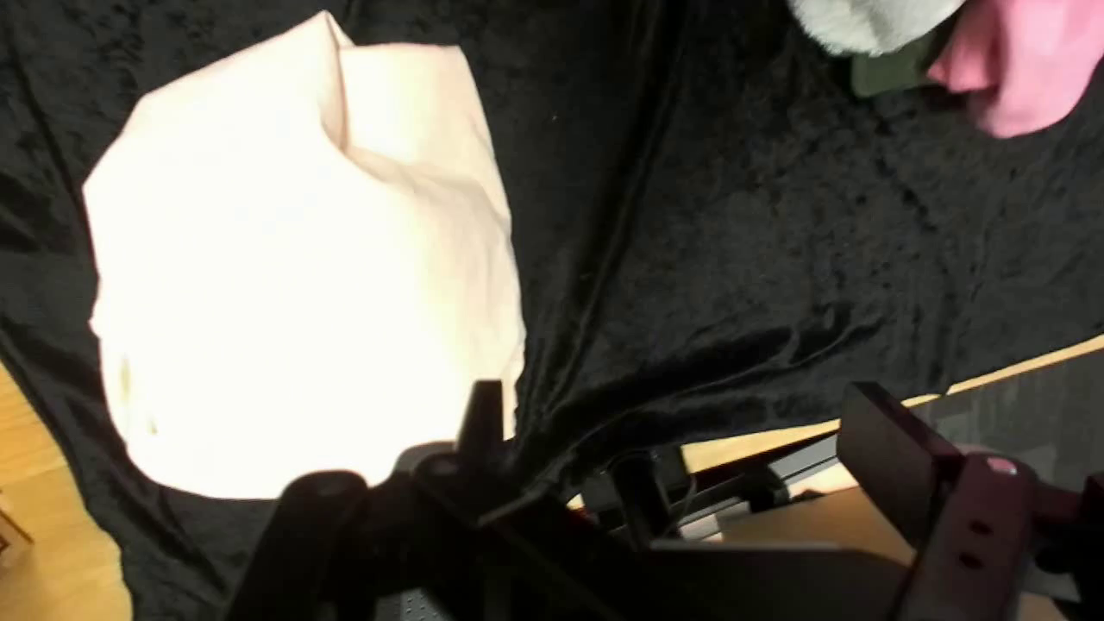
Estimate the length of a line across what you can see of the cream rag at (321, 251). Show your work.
True span ~ 20.8 cm
Endpoints: (98, 285), (509, 223)
Span in the image = sqrt((509 - 98)**2 + (285 - 223)**2) = 416 px
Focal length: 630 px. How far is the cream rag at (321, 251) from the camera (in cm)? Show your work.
Depth = focal length * true span / span in the image = 630 * 20.8 / 416 = 31.5 cm
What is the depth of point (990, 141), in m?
0.37
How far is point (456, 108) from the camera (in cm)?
33.0
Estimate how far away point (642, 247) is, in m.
0.38
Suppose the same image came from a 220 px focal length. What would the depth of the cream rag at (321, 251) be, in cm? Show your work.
Depth = focal length * true span / span in the image = 220 * 20.8 / 416 = 11.0 cm
